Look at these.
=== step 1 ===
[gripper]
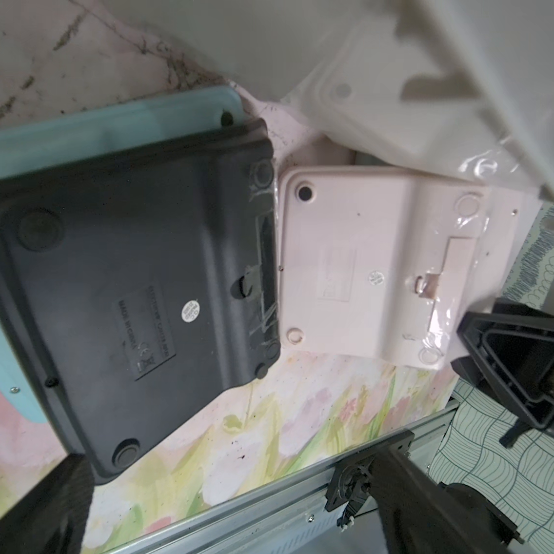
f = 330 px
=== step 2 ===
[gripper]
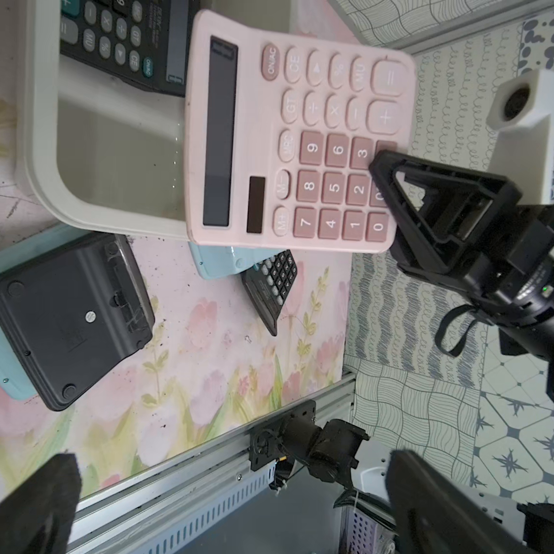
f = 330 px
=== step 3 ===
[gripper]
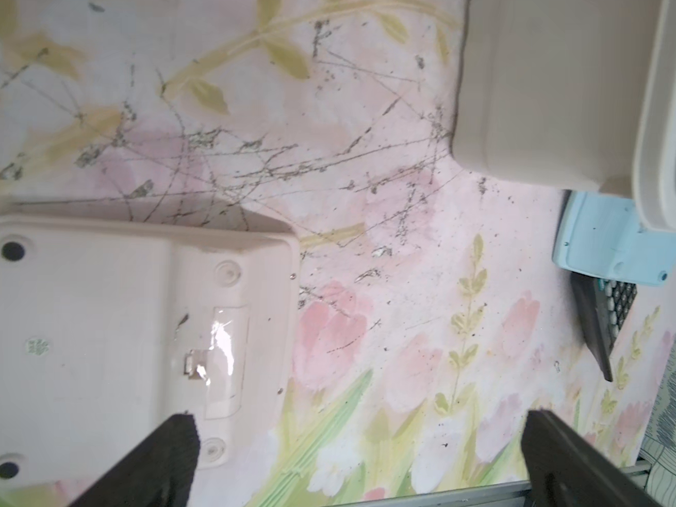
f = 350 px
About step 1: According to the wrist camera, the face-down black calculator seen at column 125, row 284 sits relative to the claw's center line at 1.5 inches up.
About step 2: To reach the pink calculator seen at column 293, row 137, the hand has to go right.
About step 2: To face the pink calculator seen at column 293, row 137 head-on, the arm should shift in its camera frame up.
